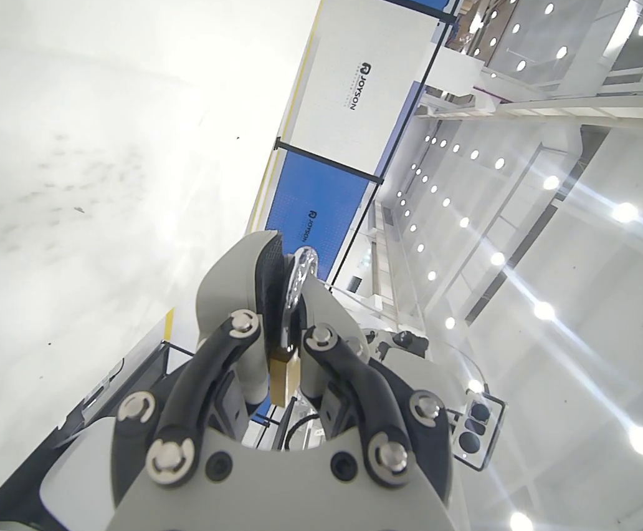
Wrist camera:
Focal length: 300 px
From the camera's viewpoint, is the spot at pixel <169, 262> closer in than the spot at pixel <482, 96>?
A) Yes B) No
A)
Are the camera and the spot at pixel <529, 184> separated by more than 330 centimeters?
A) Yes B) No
A)
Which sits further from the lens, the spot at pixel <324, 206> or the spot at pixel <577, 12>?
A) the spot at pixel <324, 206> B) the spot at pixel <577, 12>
B)
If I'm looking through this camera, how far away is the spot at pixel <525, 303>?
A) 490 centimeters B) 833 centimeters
A)
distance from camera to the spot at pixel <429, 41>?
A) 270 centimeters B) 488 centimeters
A)
